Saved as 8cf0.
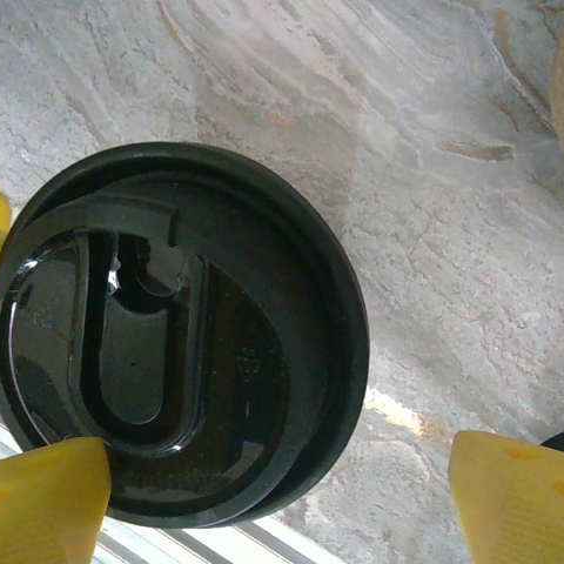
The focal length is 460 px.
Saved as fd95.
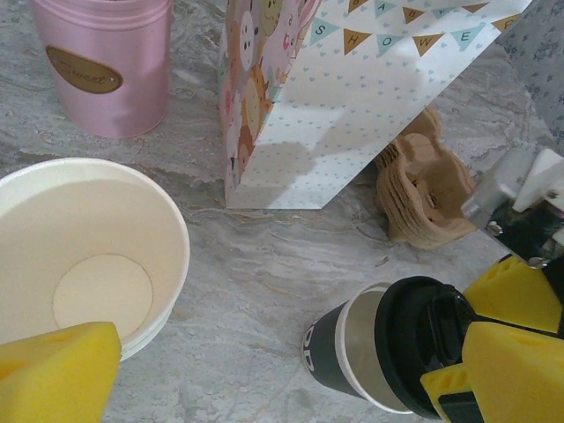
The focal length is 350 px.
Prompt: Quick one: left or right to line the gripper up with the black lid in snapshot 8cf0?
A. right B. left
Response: B

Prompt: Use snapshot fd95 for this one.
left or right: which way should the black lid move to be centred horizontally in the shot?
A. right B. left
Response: B

